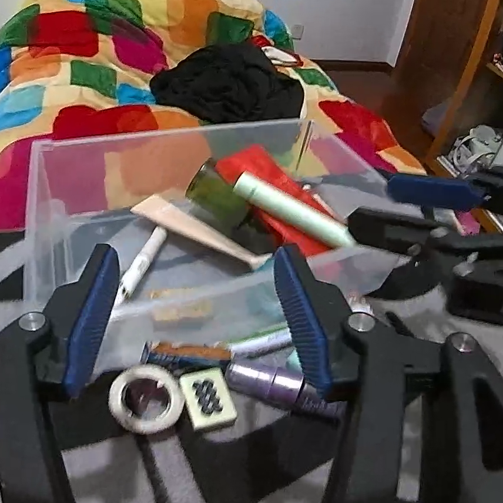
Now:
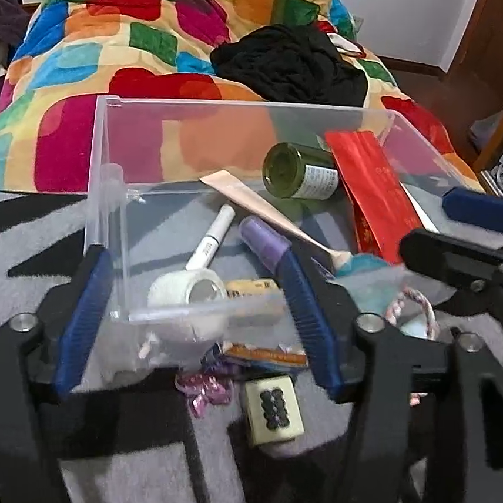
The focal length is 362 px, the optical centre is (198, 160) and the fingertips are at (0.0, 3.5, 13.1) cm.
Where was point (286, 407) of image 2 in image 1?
[218, 395]
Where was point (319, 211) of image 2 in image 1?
[244, 222]
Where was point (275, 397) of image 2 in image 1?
[206, 387]
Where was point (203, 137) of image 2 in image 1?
[139, 166]
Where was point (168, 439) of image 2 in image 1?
[118, 430]
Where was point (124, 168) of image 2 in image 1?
[66, 202]
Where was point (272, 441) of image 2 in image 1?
[209, 425]
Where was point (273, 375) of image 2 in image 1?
[203, 368]
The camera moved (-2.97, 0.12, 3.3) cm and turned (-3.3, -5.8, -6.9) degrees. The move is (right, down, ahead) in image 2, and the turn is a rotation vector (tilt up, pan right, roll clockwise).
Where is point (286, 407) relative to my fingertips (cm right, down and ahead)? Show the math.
In image 1: (218, 395)
Lens distortion: too large to triangulate
Estimated depth ≈ 14.1 cm
Right of the camera ≈ 4.2 cm
Down from the camera ≈ 11.9 cm
Offset = (right, down, depth) − fingertips = (4.2, 11.9, 14.1) − (0.0, 3.5, 13.1) = (4.2, 8.4, 1.0) cm
Is that point where the fingertips would close? no
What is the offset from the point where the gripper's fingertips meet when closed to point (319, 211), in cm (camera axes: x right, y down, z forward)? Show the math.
In image 1: (244, 222)
Lens distortion: too large to triangulate
Estimated depth ≈ 28.0 cm
Right of the camera ≈ 9.8 cm
Down from the camera ≈ 4.2 cm
Offset = (right, down, depth) − fingertips = (9.8, 4.2, 28.0) − (0.0, 3.5, 13.1) = (9.8, 0.7, 14.9) cm
Is that point where the fingertips would close? no
